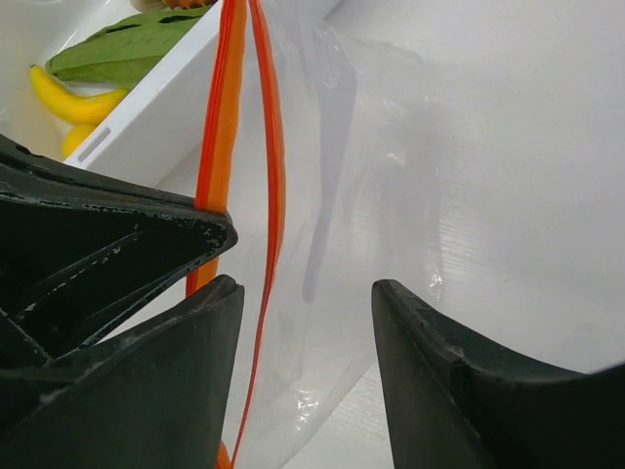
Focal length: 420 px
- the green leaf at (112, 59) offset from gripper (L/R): left: 22 cm
